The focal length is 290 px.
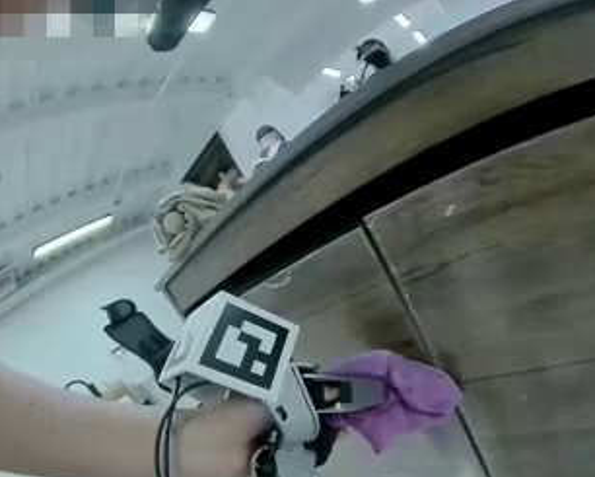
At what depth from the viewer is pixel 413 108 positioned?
0.214 m

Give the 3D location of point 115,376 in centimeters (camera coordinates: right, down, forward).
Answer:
(-285.8, 183.9, 400.6)

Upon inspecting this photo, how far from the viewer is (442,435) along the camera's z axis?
0.927 feet

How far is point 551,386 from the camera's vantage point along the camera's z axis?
190mm

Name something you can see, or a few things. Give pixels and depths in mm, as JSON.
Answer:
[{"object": "cloth", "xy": [405, 390], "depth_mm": 247}]

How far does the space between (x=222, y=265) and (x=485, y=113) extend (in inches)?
13.07

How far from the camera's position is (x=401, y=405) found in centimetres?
25.0

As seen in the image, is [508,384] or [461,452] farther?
[461,452]

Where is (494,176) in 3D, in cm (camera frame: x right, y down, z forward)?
(14.0, -5.5, 19.5)

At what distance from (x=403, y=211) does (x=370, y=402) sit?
0.173 meters

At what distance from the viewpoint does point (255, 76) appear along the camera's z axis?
347.0 centimetres

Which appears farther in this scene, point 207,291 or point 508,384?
point 207,291

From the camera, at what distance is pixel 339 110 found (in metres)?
0.247

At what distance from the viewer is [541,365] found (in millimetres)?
194

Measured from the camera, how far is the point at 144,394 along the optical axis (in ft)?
12.576

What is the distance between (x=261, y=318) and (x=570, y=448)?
14.52 inches

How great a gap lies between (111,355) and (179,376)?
5.060m

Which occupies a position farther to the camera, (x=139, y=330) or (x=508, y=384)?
(x=139, y=330)
